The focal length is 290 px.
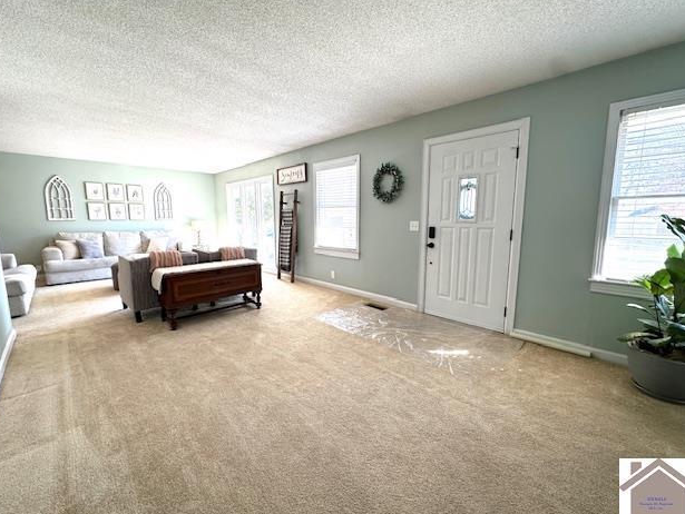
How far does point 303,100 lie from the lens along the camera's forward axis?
3.09 metres

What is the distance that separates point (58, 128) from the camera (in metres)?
3.90

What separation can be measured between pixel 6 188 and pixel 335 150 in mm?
6158

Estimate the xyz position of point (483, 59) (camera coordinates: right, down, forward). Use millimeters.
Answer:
(1138, -1591, 2292)

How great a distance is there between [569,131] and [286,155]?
14.4 feet

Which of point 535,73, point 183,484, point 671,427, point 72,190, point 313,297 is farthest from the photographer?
point 72,190

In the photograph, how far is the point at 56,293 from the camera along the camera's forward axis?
473 cm

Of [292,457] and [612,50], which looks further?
[612,50]

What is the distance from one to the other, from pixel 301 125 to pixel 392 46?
2036 mm

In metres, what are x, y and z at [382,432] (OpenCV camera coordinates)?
(0.24, 1.04, 1.70)

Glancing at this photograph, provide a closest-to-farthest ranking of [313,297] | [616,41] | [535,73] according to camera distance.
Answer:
[616,41] → [535,73] → [313,297]

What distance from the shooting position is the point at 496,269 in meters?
3.09

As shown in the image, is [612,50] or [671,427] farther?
[612,50]

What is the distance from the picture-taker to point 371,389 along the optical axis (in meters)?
2.12

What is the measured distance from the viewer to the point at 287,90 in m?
2.84

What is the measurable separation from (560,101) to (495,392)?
257 centimetres

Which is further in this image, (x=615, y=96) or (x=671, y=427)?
(x=615, y=96)

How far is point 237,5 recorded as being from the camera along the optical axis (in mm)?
1701

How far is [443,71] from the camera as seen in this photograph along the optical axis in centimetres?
249

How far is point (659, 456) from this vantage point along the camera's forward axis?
1505mm

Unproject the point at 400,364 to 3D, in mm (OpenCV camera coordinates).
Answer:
(500, 928, 2483)

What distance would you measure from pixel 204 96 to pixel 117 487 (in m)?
3.18

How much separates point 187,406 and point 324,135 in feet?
12.7
